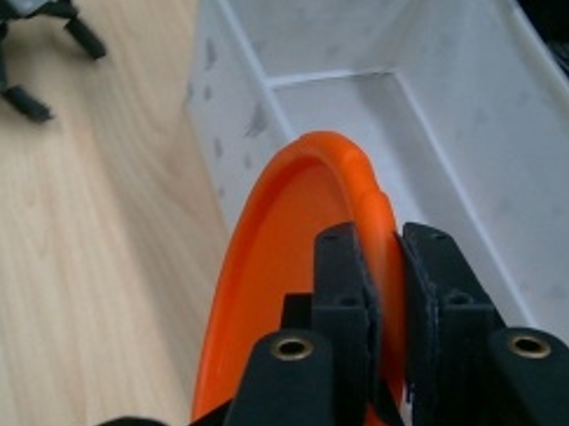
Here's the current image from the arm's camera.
Input: Tell me the distance from the viewpoint to the point at 499,73.
Output: 48.1 centimeters
Input: How far into the scene is the point at 467,326, counting from the camera?
Output: 7.4 centimeters
Input: Find the depth of the point at 406,127.
Output: 59.0 centimeters
Input: Please identify which of the point at 509,279 and the point at 202,52 is nearest the camera.
Output: The point at 202,52
Input: Is the point at 190,310 nearer than 20 centimeters to the camera or not? (Y/N)
Output: N
Input: Compute the norm of the vector from the point at 122,279 to the point at 190,310.
Output: 6.2 centimeters
